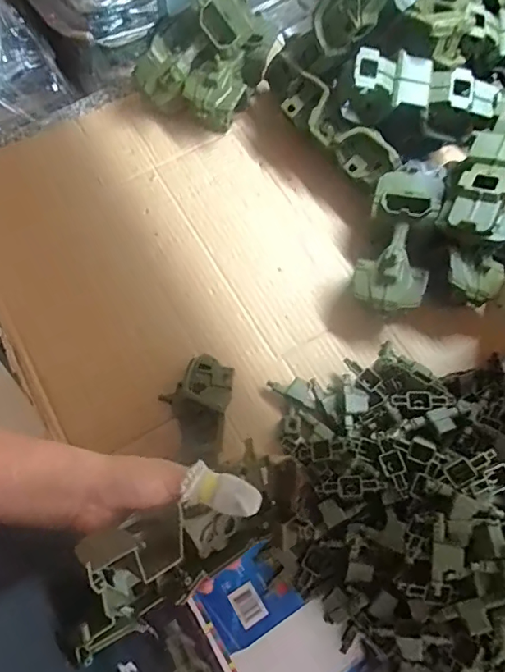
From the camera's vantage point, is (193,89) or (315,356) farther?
(193,89)

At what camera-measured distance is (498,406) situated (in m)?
0.458

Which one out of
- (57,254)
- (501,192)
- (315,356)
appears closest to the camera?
(501,192)

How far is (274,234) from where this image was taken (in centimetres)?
61.2

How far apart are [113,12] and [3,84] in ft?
1.193

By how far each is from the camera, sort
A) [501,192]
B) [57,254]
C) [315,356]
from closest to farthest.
[501,192] < [315,356] < [57,254]

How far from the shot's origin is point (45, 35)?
1.182 metres

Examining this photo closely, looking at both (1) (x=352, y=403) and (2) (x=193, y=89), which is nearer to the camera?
(1) (x=352, y=403)

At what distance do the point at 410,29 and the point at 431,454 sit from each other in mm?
486

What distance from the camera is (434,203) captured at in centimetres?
54.3

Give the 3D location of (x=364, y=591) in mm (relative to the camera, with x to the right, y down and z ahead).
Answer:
(104, 239, 444)

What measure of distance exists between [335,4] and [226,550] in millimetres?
591

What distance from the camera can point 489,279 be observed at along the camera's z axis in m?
0.529

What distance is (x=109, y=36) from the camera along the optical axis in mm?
1077

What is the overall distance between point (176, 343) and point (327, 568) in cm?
29.2

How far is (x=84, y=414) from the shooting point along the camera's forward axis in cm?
54.8

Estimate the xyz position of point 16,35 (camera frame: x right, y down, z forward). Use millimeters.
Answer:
(-551, -700, 1113)

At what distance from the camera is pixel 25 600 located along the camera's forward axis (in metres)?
0.236

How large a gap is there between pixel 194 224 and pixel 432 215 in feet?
0.959

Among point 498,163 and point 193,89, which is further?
point 193,89

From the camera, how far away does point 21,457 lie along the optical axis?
0.975ft

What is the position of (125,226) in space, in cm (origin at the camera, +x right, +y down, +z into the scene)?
(-16.5, -14.3, 61.8)

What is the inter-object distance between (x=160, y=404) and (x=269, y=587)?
222 millimetres
